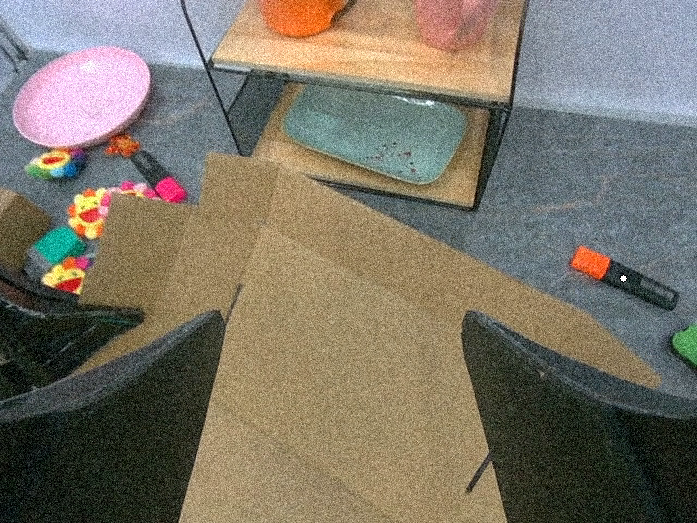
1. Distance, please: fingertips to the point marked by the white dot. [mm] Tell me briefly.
Around 408 millimeters, I'd say.
